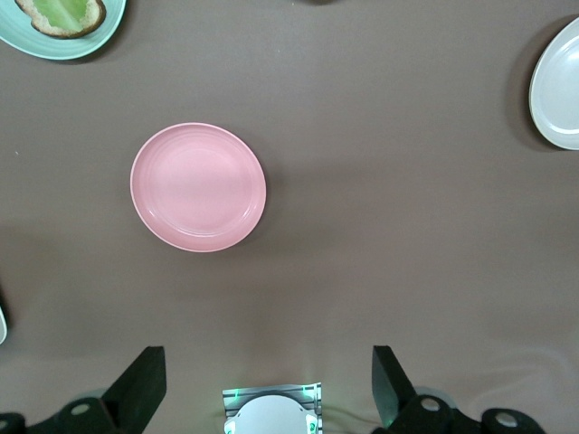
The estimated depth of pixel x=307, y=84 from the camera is 20 inches.
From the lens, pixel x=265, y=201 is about 21 inches away.
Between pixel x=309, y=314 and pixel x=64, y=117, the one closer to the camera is pixel x=64, y=117.
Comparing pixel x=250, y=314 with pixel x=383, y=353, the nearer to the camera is pixel x=383, y=353.
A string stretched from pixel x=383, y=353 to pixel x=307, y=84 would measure 17 inches.
